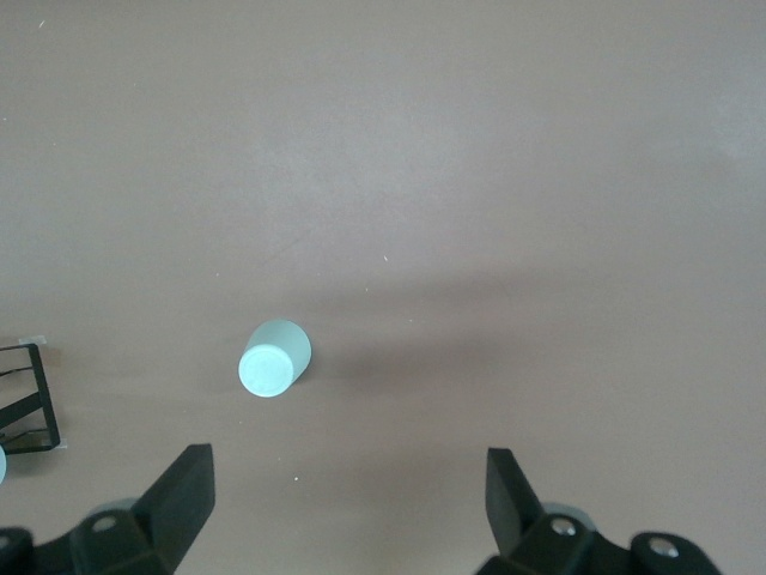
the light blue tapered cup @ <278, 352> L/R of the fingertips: left
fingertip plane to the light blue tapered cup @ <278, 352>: 307 millimetres
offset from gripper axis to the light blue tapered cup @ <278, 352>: 96 millimetres left and 40 millimetres down
